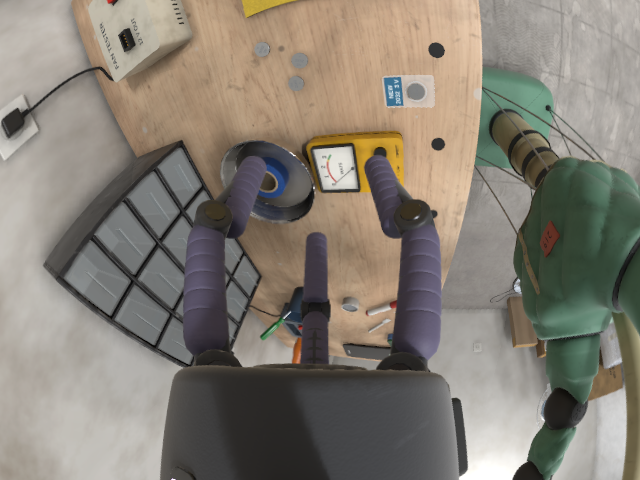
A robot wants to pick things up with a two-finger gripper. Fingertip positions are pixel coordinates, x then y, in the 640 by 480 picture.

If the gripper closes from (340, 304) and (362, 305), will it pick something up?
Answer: Yes

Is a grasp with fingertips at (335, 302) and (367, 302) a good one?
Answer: Yes

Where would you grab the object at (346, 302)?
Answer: [[338, 300], [362, 304]]

